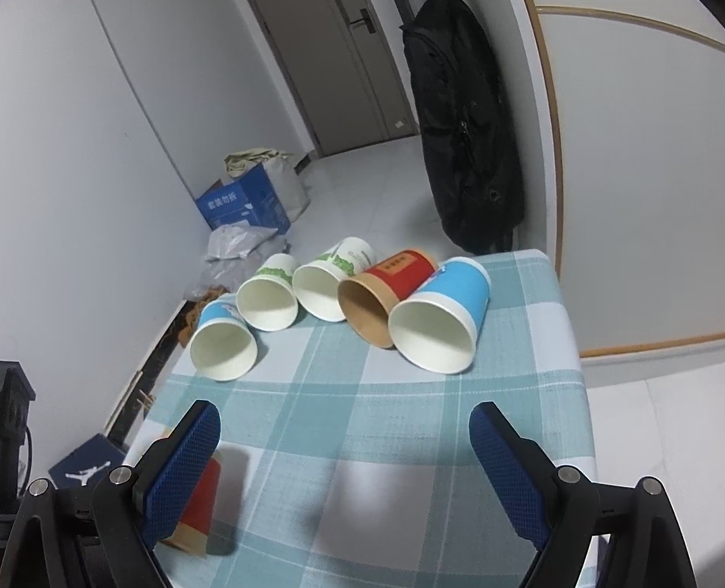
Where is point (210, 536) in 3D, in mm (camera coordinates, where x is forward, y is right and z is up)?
(192, -119, -192)

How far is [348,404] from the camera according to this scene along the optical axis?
264mm

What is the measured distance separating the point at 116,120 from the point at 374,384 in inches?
57.00

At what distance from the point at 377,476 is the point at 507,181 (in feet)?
1.512

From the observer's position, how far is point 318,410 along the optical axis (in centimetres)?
26.8

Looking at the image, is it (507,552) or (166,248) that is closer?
(507,552)

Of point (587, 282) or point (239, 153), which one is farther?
point (239, 153)

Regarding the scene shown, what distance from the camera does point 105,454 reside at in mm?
655

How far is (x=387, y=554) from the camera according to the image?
0.524ft

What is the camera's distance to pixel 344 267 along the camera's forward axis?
1.075 ft

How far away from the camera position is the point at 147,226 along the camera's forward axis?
111.9 cm

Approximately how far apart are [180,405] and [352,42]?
2521mm

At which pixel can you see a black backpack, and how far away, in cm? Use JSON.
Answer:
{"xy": [467, 127], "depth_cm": 43.1}

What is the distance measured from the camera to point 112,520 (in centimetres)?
4.4

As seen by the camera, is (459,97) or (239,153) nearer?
(459,97)

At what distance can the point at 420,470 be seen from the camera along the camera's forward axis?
0.201 m

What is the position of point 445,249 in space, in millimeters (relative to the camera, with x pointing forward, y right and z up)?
(1114, 287, 156)

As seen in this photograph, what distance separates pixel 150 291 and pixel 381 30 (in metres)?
2.213
